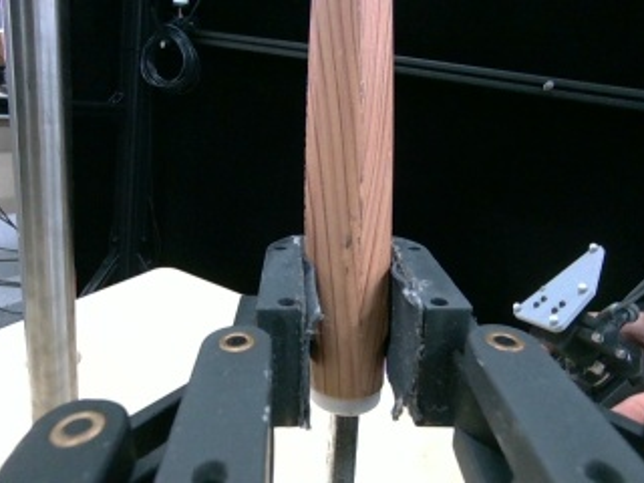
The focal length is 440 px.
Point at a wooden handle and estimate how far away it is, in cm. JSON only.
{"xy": [351, 47], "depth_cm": 8.8}
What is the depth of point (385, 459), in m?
0.40
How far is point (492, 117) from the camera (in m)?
0.96
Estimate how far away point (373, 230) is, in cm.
9.5
